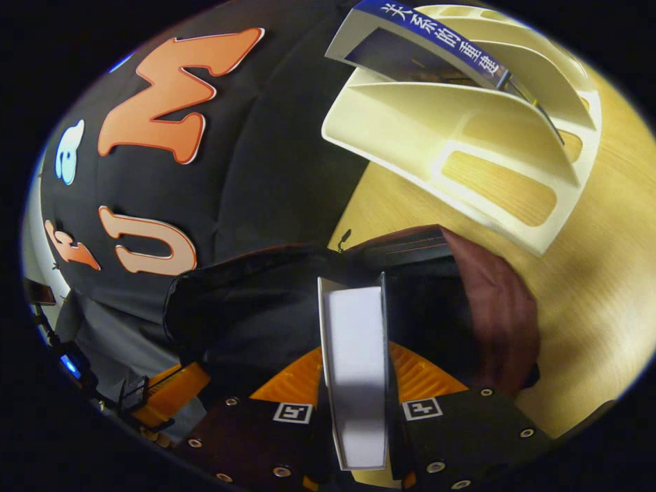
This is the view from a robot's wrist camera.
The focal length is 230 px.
What's the camera depth reading for the surface at 405,199, in inches?
Answer:
Maybe 14.3 inches.
quick check: the surface at 382,340 or the surface at 397,392 closer to cam?
Answer:
The surface at 397,392 sits closer.
Estimate the camera's range to the surface at 423,117. (in inches)
Answer:
9.5 inches or so.
Ranking the surface at 372,336 and the surface at 531,255 by distance from the camera, which comes out farther?
Answer:
The surface at 531,255, by depth.
Checking: how far is the surface at 252,159 from my camera right now, in inches?
Answer:
About 15.9 inches from the camera.
The surface at 405,199 to the surface at 423,117, how far, in inches?
Answer:
Around 6.5 inches, point to point.
